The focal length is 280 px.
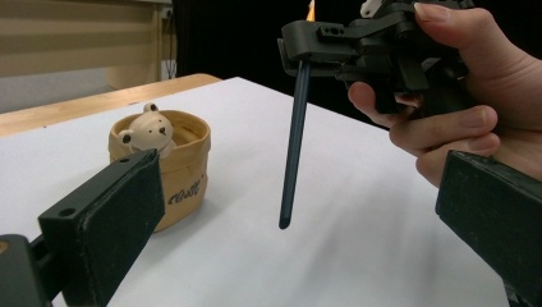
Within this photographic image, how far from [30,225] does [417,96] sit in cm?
30.8

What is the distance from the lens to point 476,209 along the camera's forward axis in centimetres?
7.7

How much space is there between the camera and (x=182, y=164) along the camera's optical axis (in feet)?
0.692

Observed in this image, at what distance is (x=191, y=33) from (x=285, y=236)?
1454 mm

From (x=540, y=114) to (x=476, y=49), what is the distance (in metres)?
0.054

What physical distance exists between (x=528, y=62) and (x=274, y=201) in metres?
0.222

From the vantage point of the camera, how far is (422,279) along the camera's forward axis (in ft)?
0.792

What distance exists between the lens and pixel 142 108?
0.418 meters

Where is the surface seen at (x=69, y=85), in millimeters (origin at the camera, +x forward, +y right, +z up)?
(1997, -1460, 497)

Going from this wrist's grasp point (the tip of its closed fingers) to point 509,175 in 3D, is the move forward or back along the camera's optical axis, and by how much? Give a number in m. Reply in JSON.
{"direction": "back", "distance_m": 0.041}

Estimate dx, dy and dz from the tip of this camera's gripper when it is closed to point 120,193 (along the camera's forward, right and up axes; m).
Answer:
(-0.045, -0.046, -0.008)

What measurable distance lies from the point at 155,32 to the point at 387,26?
6.268 feet

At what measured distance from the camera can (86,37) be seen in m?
1.427

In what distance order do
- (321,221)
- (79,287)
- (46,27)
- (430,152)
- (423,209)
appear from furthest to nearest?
(46,27), (423,209), (321,221), (430,152), (79,287)

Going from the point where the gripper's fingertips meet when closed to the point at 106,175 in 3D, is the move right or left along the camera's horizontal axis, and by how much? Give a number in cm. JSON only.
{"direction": "left", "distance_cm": 5.1}

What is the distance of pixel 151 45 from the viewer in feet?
5.814

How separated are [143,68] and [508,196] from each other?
2.068m

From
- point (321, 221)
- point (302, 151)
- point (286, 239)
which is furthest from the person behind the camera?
point (302, 151)

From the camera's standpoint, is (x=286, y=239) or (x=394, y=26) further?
(x=286, y=239)

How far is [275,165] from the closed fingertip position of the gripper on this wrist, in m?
0.241

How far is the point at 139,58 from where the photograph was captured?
174.1 centimetres

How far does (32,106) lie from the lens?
166.1 centimetres

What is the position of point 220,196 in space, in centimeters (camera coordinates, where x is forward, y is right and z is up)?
(28.3, -5.1, -4.4)

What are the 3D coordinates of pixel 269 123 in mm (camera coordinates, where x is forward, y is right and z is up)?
(455, -3, 49)

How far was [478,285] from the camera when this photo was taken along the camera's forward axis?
247mm

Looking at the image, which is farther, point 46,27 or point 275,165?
point 46,27

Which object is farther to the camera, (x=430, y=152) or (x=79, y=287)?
(x=430, y=152)
